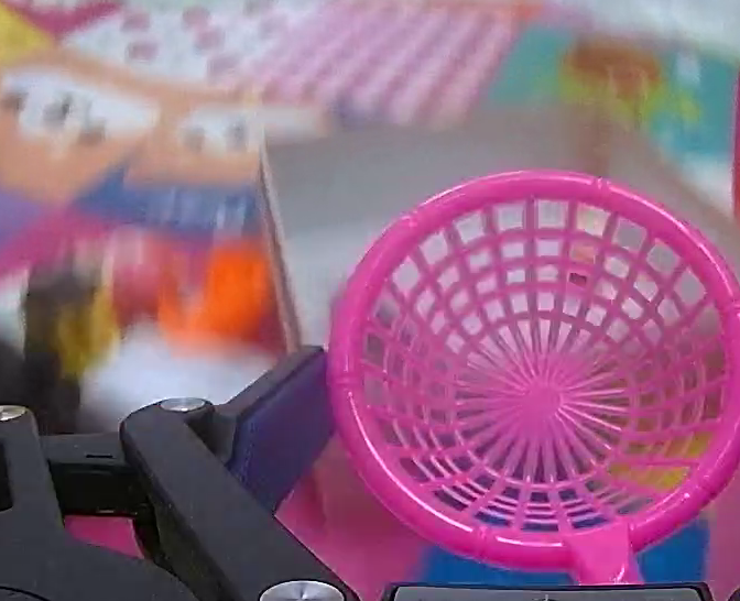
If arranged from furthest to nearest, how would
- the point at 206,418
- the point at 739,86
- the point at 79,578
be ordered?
1. the point at 739,86
2. the point at 206,418
3. the point at 79,578

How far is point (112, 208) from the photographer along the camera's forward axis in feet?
1.531

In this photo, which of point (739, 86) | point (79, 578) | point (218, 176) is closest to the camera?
point (79, 578)

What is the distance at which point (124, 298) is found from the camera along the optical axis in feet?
1.146

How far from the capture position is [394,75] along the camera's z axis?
1.982ft

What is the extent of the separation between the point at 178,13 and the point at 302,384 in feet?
2.225

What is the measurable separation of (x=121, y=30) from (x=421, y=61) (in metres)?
0.278

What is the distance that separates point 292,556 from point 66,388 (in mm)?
249

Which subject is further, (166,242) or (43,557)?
(166,242)

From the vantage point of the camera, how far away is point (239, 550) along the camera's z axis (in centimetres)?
7.5

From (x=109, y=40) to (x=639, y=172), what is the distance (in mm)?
483

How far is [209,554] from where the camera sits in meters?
0.074

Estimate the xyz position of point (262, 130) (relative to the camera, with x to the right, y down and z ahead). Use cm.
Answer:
(-7.4, -11.2, 54.9)

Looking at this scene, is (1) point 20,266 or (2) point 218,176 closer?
(1) point 20,266

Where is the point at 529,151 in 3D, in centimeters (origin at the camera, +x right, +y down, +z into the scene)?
(8.2, -7.7, 41.8)

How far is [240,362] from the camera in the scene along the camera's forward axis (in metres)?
0.329

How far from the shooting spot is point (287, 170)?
0.387 metres

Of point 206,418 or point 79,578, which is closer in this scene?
point 79,578

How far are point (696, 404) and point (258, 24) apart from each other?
65.3 cm

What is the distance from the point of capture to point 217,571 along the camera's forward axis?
7.2 centimetres

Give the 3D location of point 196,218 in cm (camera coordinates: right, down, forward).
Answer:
(-9.8, -4.3, 45.4)

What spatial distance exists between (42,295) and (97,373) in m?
0.040

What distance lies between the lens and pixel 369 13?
702mm
